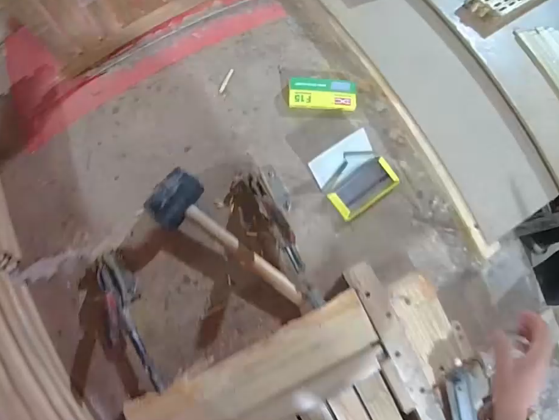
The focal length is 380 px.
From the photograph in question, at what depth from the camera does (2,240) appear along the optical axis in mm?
572

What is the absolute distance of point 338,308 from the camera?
563 millimetres

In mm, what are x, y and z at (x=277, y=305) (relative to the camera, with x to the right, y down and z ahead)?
(-2, 151, 589)

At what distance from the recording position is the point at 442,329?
0.56 meters

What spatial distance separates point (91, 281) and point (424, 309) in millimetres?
581

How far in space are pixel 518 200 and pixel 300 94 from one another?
457 mm

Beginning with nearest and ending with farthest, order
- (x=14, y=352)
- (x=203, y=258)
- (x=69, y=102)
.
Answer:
(x=14, y=352)
(x=203, y=258)
(x=69, y=102)

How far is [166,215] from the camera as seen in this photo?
1.963 feet

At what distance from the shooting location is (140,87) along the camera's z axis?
27.52 inches

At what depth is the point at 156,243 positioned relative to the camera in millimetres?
625

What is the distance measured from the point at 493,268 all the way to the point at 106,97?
32.44 inches

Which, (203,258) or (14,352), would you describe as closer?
(14,352)

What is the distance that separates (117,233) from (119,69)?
1.174 ft

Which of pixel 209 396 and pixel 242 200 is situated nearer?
pixel 209 396

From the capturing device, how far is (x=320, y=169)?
0.63 m

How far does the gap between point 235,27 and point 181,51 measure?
0.12m

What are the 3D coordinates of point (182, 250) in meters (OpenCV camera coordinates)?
(-0.166, 0.067, 0.624)

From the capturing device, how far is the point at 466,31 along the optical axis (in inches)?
25.97

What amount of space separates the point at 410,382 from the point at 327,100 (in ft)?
1.67

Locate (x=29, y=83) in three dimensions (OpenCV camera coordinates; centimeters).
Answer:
(-56.8, -31.9, 69.9)

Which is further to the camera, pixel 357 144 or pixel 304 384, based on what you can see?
pixel 357 144

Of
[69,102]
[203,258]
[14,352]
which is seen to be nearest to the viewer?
[14,352]

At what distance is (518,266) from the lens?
0.62 meters
